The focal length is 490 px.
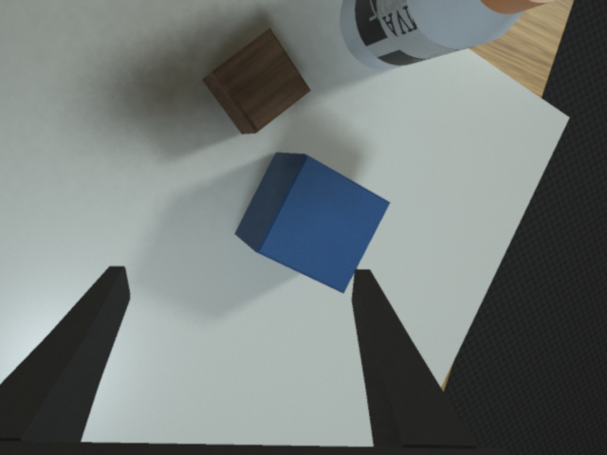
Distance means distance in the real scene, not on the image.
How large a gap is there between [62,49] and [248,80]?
0.237 feet

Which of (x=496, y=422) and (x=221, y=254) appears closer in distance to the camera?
(x=221, y=254)

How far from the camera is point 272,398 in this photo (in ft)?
0.772

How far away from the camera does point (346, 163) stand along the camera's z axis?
228mm

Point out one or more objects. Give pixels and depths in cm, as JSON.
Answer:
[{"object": "block", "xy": [257, 83], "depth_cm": 18.1}]

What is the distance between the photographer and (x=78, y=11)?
0.181m

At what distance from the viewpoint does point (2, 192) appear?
0.182 meters

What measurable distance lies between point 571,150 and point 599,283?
12.79 inches

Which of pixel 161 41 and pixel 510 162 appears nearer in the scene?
pixel 161 41

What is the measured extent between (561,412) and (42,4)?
133.9 centimetres

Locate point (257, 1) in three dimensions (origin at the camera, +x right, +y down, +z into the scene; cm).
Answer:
(-1.9, -9.4, 20.3)

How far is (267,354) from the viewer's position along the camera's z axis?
231mm

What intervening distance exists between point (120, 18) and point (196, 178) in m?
0.068

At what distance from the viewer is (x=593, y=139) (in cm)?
108.8

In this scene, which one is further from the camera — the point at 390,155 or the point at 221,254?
the point at 390,155

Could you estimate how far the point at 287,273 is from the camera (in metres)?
0.227

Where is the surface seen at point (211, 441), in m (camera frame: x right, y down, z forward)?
(-0.043, 0.100, 0.228)

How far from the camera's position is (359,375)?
250 mm
